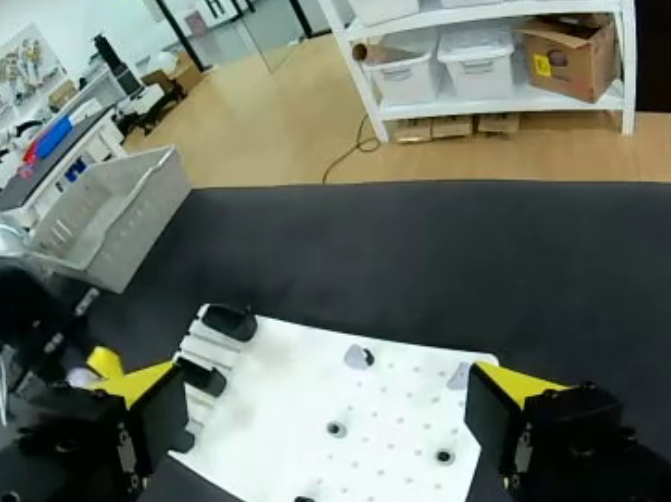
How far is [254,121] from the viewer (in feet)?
8.439

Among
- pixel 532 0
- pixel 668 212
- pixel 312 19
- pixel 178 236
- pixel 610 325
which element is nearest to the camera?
pixel 610 325

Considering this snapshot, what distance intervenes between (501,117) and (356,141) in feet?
2.397

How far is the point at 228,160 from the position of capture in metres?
2.338

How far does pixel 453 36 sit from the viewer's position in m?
1.416

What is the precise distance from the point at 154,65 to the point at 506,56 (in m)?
3.761

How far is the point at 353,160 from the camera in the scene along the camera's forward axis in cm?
183.3

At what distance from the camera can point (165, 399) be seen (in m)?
0.095

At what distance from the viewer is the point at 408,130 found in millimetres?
1741

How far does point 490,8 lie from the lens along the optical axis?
3.601 feet

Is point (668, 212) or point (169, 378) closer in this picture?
point (169, 378)

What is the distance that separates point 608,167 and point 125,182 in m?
1.534

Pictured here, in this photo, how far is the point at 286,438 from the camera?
0.274 m

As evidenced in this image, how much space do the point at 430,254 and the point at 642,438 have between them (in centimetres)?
23.4

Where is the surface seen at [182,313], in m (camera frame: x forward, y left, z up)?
(0.423, 0.175, -0.074)

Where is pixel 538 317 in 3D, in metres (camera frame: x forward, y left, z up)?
(0.260, -0.150, -0.051)

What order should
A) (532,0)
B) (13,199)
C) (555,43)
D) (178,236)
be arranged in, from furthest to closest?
(13,199), (555,43), (532,0), (178,236)

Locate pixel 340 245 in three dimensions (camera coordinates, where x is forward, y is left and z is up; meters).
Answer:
(0.394, -0.005, 0.006)

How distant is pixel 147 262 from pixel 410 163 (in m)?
1.331

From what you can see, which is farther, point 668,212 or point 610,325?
point 668,212

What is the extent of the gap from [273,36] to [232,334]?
151.63 inches

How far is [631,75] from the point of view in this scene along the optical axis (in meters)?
1.045

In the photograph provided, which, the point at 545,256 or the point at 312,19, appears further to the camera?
the point at 312,19
